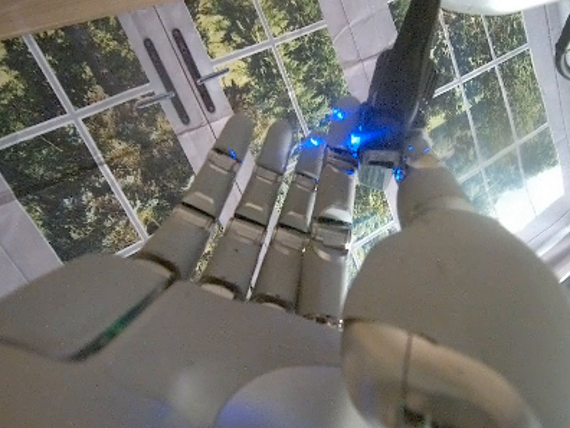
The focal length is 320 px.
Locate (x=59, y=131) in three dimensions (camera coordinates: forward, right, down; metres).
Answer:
(0.510, -0.318, -0.107)

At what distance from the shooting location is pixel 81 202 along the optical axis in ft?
1.718

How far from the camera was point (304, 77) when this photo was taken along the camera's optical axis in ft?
1.993

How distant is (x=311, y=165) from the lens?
0.147 meters

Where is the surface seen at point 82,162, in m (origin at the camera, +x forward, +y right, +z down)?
(0.520, -0.295, -0.069)

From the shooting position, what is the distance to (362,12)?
2.076 ft

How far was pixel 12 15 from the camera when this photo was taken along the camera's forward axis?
43.2cm

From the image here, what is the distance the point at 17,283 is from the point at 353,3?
2.315 ft

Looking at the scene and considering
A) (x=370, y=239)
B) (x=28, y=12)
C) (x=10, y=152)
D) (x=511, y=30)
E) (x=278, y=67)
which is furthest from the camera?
(x=511, y=30)

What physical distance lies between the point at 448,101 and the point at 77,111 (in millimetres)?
703

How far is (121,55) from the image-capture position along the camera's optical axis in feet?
1.713

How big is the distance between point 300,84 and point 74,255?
45.2 centimetres

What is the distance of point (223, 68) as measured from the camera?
1.855ft

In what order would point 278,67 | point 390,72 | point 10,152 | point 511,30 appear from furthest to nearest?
point 511,30
point 278,67
point 10,152
point 390,72

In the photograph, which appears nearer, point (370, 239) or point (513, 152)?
point (370, 239)

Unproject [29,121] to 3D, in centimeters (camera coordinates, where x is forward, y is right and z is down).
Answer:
(49.9, -35.0, -11.7)

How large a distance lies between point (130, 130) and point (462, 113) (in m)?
0.681

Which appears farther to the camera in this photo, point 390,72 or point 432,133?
point 432,133

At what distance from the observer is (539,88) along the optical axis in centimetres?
78.0

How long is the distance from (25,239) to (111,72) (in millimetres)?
256

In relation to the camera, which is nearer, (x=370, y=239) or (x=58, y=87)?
(x=58, y=87)

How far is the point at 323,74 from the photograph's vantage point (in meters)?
0.617

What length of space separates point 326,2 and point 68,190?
0.523 m
